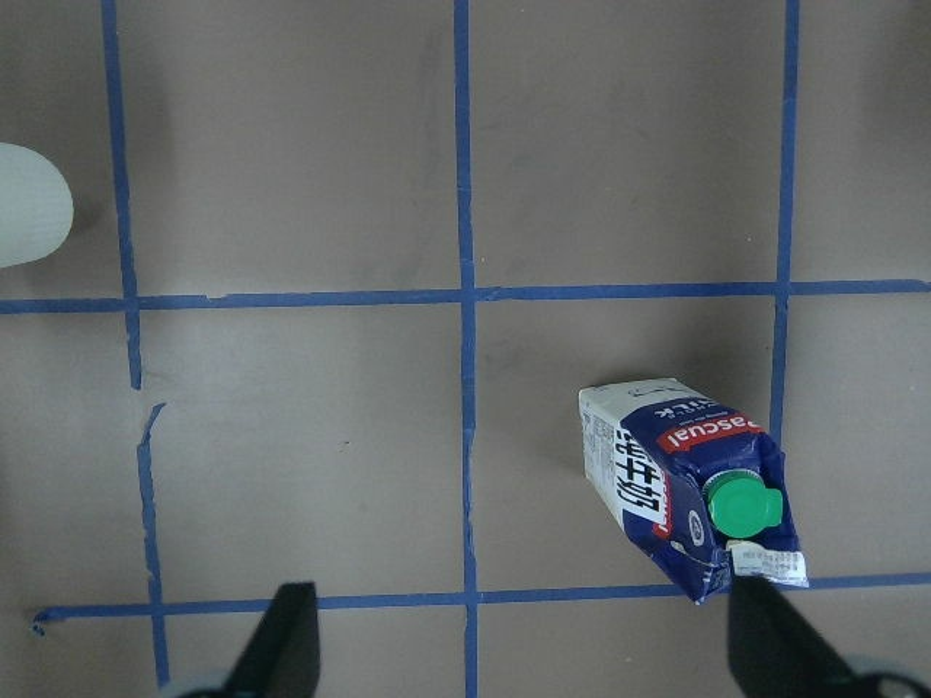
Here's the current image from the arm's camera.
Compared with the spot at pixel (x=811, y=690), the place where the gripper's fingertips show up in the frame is higher.
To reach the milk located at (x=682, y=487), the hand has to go right.
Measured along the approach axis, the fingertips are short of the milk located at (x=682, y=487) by 18.6 cm.
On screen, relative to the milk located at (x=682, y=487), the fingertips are lower.
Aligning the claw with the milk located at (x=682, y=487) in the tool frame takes 9.8 cm right and 3.1 cm down.
